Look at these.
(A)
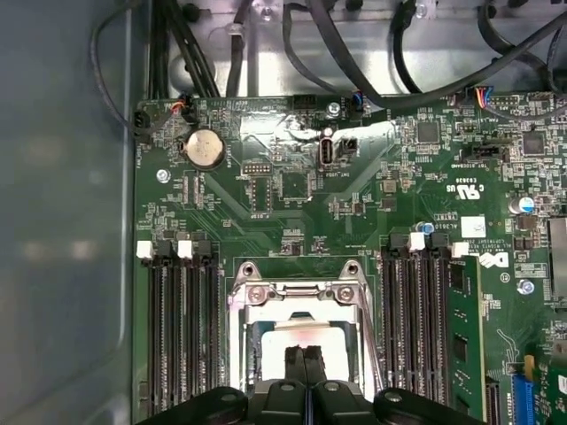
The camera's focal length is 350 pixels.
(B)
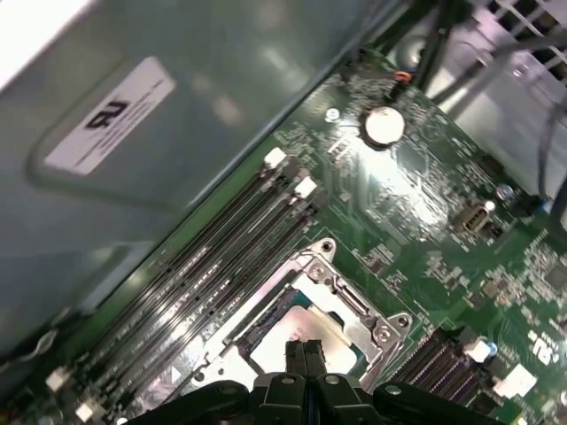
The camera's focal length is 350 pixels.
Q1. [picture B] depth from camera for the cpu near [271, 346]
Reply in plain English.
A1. From the lens, the cpu near [271, 346] is about 17.4 centimeters away.

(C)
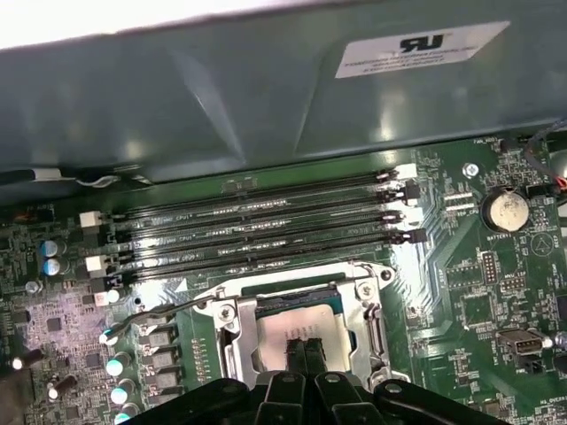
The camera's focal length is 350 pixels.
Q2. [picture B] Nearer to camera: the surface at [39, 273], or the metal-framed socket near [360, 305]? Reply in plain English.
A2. When the surface at [39, 273] and the metal-framed socket near [360, 305] are compared by distance to the camera, the closer is the surface at [39, 273].

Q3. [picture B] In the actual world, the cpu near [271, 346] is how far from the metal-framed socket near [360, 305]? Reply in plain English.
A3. Straight-line distance, the cpu near [271, 346] to the metal-framed socket near [360, 305]: 4.9 centimeters.

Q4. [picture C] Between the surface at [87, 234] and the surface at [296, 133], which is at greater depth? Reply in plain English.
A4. Between the surface at [87, 234] and the surface at [296, 133], the greater distance from the camera belongs to the surface at [87, 234].

